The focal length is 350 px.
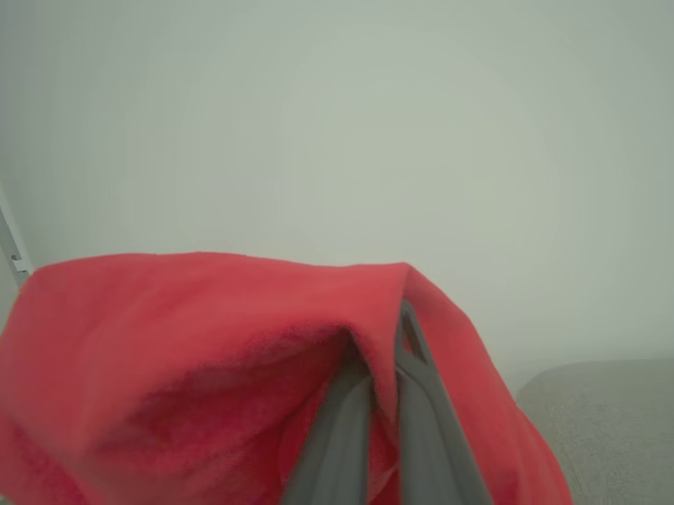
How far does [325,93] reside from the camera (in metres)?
0.548

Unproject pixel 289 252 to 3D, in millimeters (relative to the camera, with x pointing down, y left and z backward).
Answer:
(1, 86, -643)

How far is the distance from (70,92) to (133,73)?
0.135 m

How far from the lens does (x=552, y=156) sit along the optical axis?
486 mm

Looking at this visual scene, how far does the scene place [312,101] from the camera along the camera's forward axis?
556 millimetres

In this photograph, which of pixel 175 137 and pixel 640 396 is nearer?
pixel 640 396

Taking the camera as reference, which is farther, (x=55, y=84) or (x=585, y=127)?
(x=55, y=84)

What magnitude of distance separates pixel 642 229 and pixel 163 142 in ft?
2.616

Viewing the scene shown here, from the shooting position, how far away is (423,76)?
19.85 inches

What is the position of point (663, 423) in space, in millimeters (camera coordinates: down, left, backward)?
(173, -329, -290)

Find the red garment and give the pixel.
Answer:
(198, 329)

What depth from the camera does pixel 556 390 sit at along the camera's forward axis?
1.307 feet

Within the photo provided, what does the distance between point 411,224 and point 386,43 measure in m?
0.264

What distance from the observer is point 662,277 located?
488 mm

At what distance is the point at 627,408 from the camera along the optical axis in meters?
0.324

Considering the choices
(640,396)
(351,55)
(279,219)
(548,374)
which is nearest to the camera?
(640,396)

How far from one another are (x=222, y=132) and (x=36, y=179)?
16.36 inches

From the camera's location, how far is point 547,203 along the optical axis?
0.506 metres
